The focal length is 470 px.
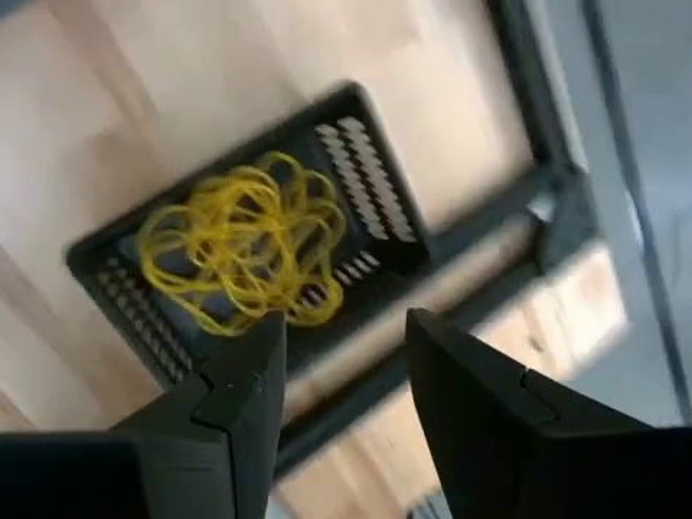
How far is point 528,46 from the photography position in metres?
0.32

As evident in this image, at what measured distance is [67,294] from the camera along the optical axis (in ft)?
0.77

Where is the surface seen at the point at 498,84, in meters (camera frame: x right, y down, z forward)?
(0.104, -0.120, 0.328)

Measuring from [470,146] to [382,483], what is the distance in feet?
0.84

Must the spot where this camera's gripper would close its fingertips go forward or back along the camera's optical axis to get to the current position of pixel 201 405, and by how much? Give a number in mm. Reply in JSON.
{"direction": "back", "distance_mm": 47}

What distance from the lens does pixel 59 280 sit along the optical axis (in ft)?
0.77

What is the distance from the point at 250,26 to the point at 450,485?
24.4 cm

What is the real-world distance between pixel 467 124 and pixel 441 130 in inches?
0.83

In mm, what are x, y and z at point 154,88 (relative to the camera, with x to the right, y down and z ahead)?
(-99, -88, 235)

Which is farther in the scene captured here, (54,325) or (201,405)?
(54,325)

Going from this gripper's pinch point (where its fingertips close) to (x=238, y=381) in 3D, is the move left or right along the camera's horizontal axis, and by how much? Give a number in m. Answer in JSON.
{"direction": "left", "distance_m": 0.019}

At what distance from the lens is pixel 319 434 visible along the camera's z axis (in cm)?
30.0

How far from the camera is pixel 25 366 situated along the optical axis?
0.23 m

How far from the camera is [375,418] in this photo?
13.40 inches

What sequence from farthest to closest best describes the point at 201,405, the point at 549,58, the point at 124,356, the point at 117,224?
the point at 549,58
the point at 124,356
the point at 117,224
the point at 201,405

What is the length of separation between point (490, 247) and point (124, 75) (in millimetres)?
263

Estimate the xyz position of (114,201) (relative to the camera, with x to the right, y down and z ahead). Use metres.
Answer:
(-0.122, -0.031, 0.237)

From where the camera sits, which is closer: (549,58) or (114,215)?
(114,215)

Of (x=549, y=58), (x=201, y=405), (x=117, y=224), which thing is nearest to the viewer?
(x=201, y=405)

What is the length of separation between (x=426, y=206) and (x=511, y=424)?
0.26 metres

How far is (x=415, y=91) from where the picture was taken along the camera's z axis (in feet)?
0.99

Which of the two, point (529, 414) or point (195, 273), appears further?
point (195, 273)

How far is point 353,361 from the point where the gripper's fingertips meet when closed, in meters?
0.21

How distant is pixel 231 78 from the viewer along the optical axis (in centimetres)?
25.1

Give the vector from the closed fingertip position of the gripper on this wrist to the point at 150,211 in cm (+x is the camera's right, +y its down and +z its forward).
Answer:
(-10.3, -4.3, 12.5)

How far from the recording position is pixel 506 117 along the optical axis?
13.25 inches

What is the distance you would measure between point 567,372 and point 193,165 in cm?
36.1
